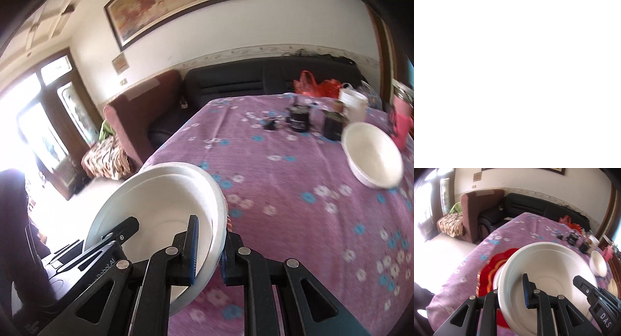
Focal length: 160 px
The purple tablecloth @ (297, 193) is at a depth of 22.5cm.
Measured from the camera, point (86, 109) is 222.8cm away.
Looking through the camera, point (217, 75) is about 126.6cm away.
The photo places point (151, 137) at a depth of 134.8cm.
